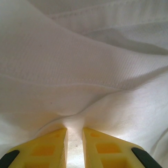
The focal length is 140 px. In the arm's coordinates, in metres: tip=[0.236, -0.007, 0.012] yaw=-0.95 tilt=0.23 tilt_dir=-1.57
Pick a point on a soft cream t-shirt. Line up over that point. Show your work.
Soft cream t-shirt: pixel (65, 63)
Where the gripper would land: (75, 134)
Offset right in the image ≈ -0.004 m
Offset up in the image ≈ 0.052 m
Image right, in the arm's axes = (cos(yaw), sin(yaw)) = (cos(-0.95), sin(-0.95)) = (0.582, -0.813)
Image up, in the arm's axes = (-sin(yaw), cos(yaw)) = (0.813, 0.582)
Move = offset right × image right + offset up × image up = -0.004 × (0.582, -0.813) + 0.052 × (0.813, 0.582) = (0.040, 0.034) m
Goal = tip + move = (0.236, -0.007) + (0.040, 0.034) = (0.276, 0.027) m
Length of the move = √(0.040² + 0.034²) = 0.052 m
Lined up already (within 0.02 m)? 0.052 ≥ 0.02, so no
